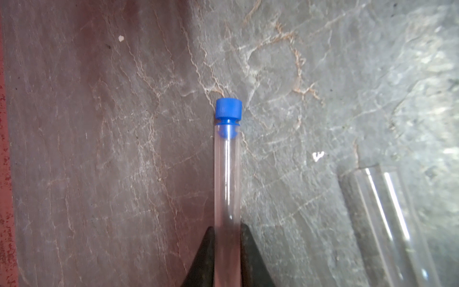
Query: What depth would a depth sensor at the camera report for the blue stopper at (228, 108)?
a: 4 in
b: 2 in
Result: a
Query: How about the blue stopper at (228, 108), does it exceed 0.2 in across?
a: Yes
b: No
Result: a
